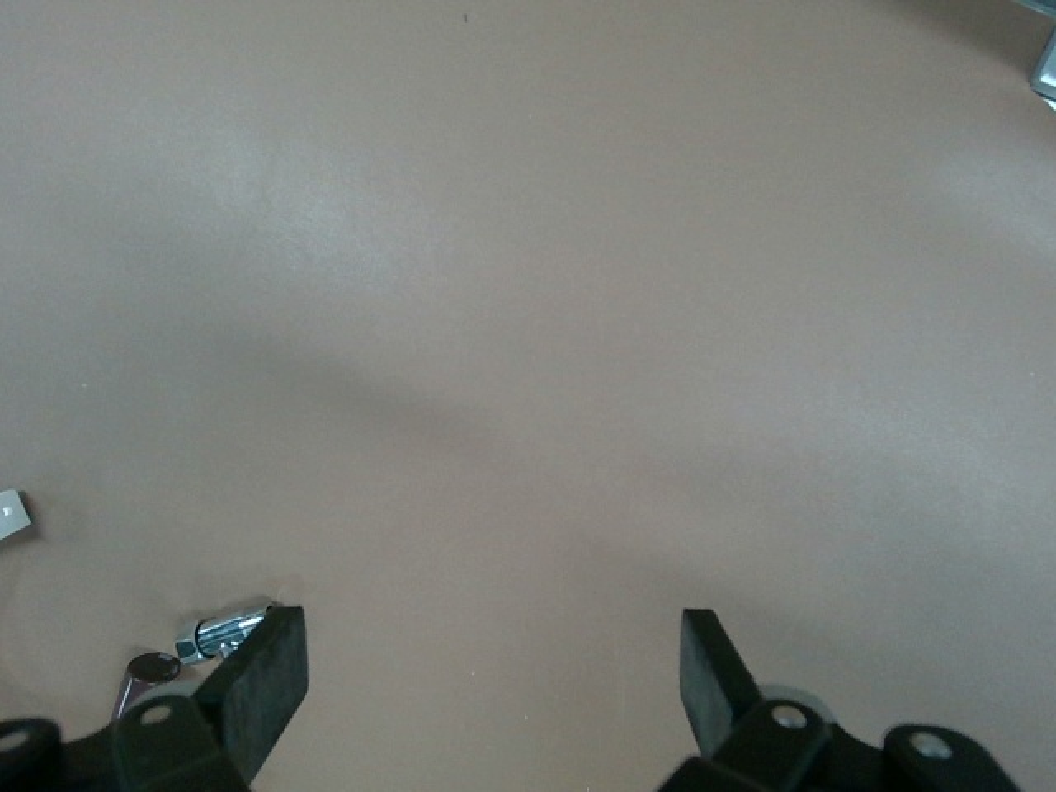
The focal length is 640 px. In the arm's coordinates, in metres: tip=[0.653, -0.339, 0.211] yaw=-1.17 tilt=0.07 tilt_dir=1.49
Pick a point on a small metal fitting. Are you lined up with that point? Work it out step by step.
Small metal fitting: at (215, 636)
Where the gripper would land: (538, 487)
Offset right in the picture: about -0.196 m
Offset up in the picture: about -0.088 m
Picture right, in the arm's axes = (cos(yaw), sin(yaw)) = (cos(-1.17), sin(-1.17)) = (0.390, -0.921)
Picture up, in the arm's axes = (-sin(yaw), cos(yaw)) = (0.921, 0.390)
Move = offset right * picture right + offset up * picture up = -0.196 * (0.390, -0.921) + (-0.088) * (0.921, 0.390) = (-0.157, 0.146) m
New position = tip + move = (0.653, -0.339) + (-0.157, 0.146) = (0.496, -0.193) m
Distance to move = sqrt((-0.157)^2 + 0.146^2) = 0.214 m
Lined up (within 0.02 m)? 0.214 >= 0.02, so no
